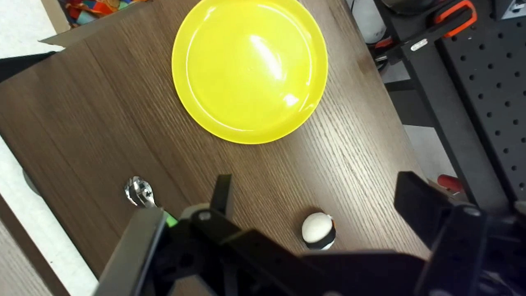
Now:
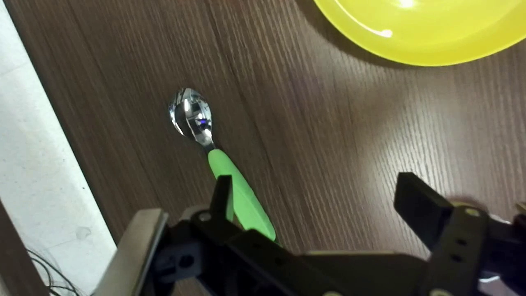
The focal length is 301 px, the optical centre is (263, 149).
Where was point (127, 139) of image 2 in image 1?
[102, 219]
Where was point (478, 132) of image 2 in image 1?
[308, 171]
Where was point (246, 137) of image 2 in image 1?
[178, 202]
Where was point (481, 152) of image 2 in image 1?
[314, 182]
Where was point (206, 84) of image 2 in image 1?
[147, 175]
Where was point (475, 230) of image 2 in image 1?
on the gripper
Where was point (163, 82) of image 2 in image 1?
[121, 179]
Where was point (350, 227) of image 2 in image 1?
hidden
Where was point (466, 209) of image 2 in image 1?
on the gripper
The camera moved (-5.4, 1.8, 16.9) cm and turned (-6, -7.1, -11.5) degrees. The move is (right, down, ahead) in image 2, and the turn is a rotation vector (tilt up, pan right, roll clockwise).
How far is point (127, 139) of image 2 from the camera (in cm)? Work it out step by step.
Match in image 1: (102, 219)
Lens distortion: small
With the camera's turn undone = (102, 219) rotated by (6, 7.1, 11.5) degrees = (142, 156)
Shift in y = 156 - 139 = 17 px
Pixels from centre = 156 - 149 = 7 px
Depth = (focal length · move down - pixels from centre · move ahead) / shift = (301 · 1.8 - 7 · 16.9) / 17 = (541.8 - 118.3) / 17 = 423.5 / 17 = 24.9 cm
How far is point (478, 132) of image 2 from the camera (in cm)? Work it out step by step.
Match in image 1: (308, 171)
Lens distortion: small
With the camera's turn undone = (308, 171) rotated by (6, 7.1, 11.5) degrees = (344, 152)
Shift in x = 344 - 478 = -134 px
Pixels from centre = 344 - 263 = 81 px
Depth = (focal length · move right - pixels from centre · move ahead) / shift = (301 · (-5.4) - 81 · 16.9) / (-134) = (-1625.4 - 1368.9) / (-134) = -2994.3 / (-134) = 22.3 cm
